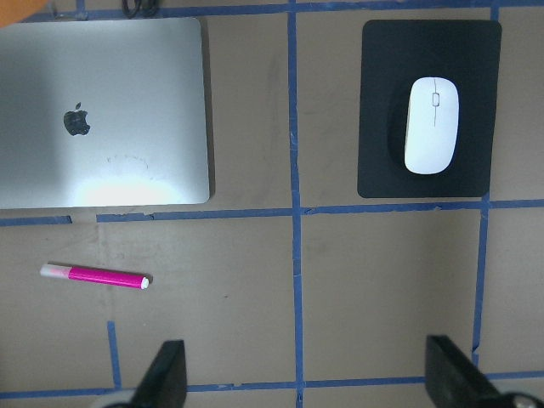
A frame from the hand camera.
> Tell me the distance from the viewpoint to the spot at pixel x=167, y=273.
50.7 centimeters
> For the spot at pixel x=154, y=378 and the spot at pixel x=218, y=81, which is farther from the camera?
the spot at pixel x=218, y=81
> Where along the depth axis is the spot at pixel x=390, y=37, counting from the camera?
46.2 centimeters
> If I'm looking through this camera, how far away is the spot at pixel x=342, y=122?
47.8 centimeters
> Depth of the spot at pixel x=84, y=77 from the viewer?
45.9 centimeters
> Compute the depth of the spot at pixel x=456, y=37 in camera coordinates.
46.3 centimeters
